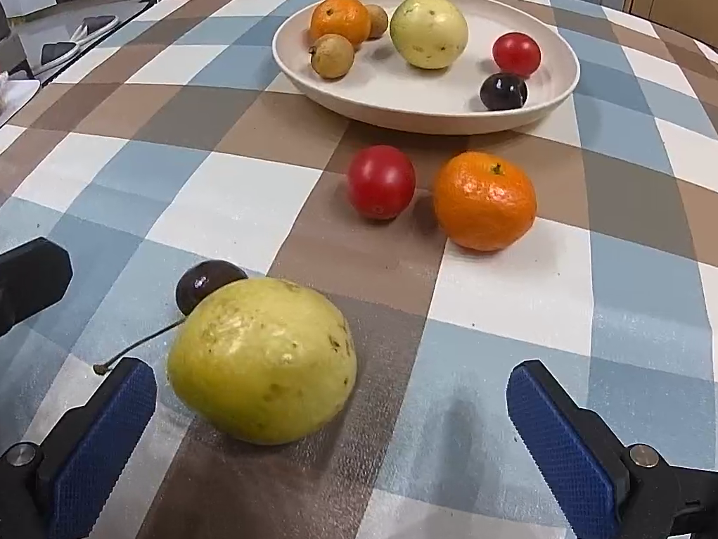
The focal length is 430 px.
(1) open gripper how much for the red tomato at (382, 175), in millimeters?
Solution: 29 mm
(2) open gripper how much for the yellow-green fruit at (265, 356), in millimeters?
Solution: 50 mm
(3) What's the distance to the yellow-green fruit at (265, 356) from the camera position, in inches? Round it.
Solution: 4 in
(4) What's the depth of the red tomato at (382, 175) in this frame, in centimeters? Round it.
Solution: 18 cm
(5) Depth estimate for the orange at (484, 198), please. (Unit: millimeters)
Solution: 156 mm
